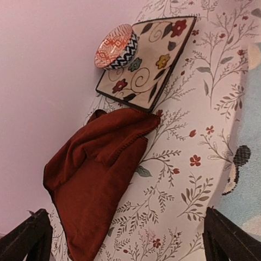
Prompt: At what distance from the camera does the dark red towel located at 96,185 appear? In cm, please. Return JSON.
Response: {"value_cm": 34.2}

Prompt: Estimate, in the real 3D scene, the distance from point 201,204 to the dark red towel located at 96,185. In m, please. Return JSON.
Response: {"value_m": 0.207}

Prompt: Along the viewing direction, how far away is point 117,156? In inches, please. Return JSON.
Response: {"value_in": 11.9}

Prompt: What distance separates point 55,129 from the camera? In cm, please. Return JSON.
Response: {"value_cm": 43.1}

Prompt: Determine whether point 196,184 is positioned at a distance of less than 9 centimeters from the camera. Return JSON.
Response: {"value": false}

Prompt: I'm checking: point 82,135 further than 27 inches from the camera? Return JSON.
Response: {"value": false}

